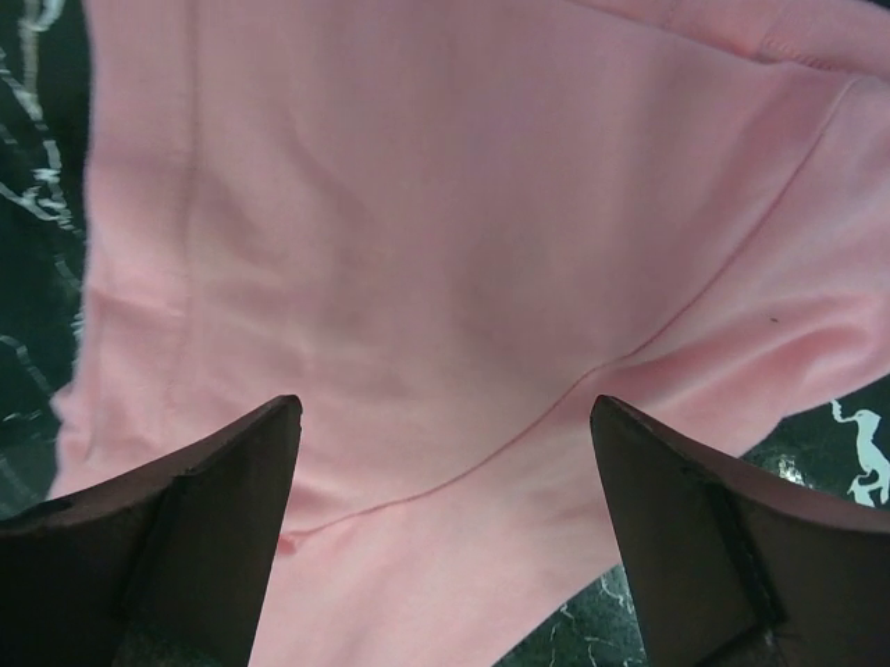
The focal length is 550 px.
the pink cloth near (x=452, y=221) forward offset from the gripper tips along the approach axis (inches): 1.7
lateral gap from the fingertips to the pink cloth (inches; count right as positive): 0.1
